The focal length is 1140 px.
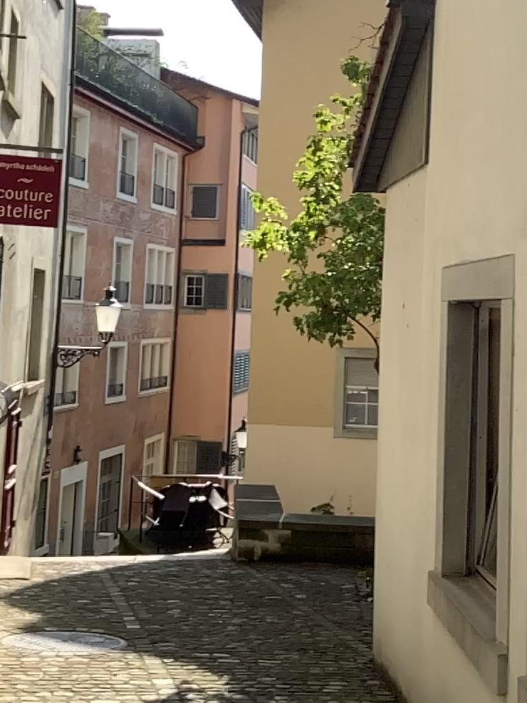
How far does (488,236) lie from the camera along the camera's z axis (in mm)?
4128

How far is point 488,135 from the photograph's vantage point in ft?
13.8

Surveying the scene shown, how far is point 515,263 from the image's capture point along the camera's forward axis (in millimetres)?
3767

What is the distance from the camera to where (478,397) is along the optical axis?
4893 mm

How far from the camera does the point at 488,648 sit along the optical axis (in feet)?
13.5

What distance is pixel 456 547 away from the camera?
5069mm
